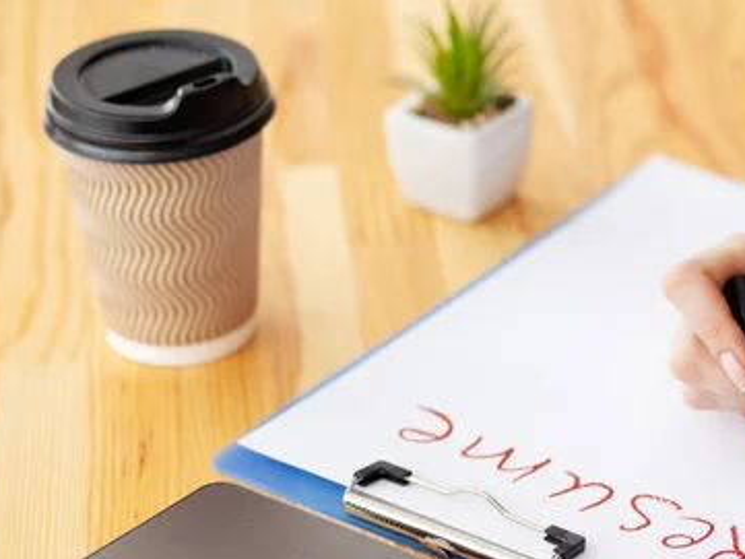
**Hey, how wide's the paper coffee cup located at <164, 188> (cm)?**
Approximately 7.7 cm.

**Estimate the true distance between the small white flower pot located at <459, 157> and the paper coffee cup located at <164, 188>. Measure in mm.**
Approximately 193 mm.

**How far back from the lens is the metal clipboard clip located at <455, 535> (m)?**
Approximately 1.001 m.

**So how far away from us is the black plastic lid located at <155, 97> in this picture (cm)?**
Approximately 107.5 cm.

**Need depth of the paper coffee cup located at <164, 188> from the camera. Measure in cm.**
Approximately 106.7 cm.

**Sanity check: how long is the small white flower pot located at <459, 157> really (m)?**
Approximately 0.064 m.

